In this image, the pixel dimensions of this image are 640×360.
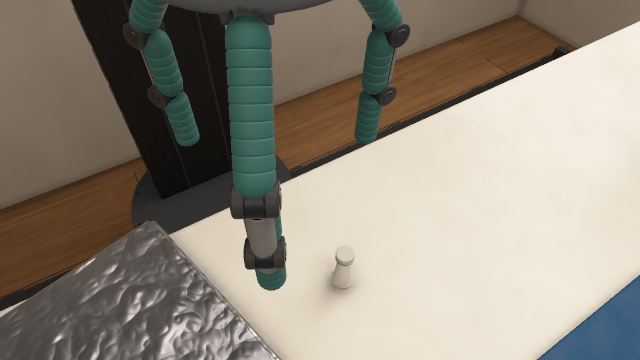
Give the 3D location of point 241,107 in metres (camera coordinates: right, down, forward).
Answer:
(-0.027, -0.025, 0.141)

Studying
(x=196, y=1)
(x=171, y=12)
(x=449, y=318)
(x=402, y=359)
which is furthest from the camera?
(x=171, y=12)

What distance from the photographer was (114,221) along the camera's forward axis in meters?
1.366

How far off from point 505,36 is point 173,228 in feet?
6.262

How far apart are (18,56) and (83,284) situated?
100.7cm

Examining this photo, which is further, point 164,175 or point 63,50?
point 63,50

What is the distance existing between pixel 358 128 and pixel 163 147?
82.1 centimetres

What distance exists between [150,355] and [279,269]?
0.769ft

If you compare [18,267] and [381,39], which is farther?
[18,267]

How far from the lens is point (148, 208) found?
43.15 inches

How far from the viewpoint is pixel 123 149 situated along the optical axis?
1486mm

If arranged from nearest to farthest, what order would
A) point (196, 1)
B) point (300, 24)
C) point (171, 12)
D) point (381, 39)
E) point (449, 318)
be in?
point (196, 1) → point (381, 39) → point (449, 318) → point (171, 12) → point (300, 24)

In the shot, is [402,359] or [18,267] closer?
[402,359]

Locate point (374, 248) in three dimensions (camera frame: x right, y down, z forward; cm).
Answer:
(6.0, 7.5, 45.6)

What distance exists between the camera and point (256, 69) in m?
0.139

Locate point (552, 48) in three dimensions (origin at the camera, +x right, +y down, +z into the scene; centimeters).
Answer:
(115.7, -65.4, 206.7)

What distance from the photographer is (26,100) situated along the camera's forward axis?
47.16 inches

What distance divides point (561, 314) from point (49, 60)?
1.329 m

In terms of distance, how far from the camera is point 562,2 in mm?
2036

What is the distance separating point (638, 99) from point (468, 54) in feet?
4.898

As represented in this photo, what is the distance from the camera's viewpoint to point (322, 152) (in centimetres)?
158.2

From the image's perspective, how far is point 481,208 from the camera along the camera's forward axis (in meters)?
0.494

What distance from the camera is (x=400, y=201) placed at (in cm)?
49.8
